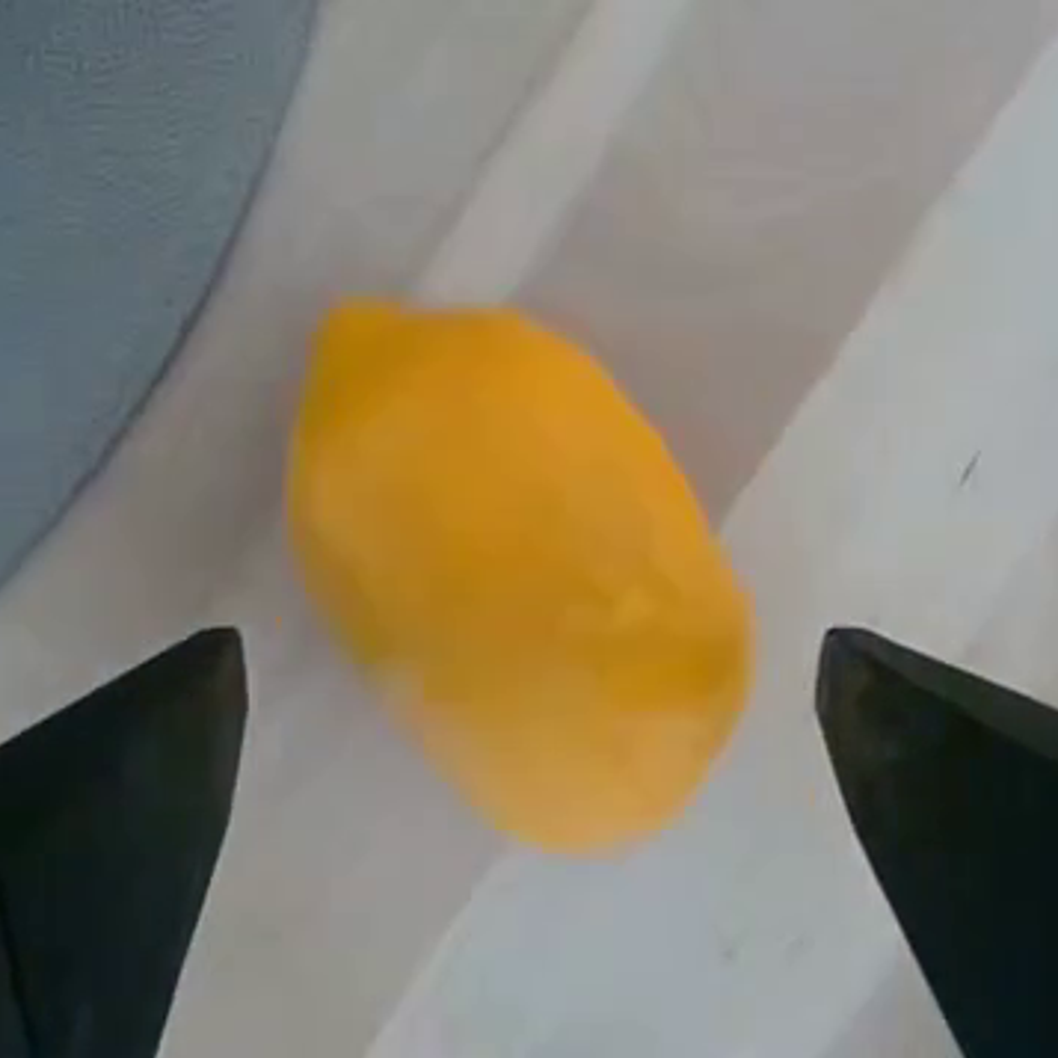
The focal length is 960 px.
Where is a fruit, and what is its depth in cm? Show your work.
Pixel: (520, 576)
Opposite edges: (329, 319), (694, 789)
Apparent span = √((694 − 329)² + (789 − 319)²) = 595 px
Real span ≈ 7.4 cm
Depth = focal length × real span / apparent span = 960 × 7.4 / 595 = 11.9 cm
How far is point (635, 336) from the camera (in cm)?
14.9
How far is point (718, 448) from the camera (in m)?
0.153
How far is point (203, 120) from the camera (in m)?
0.138
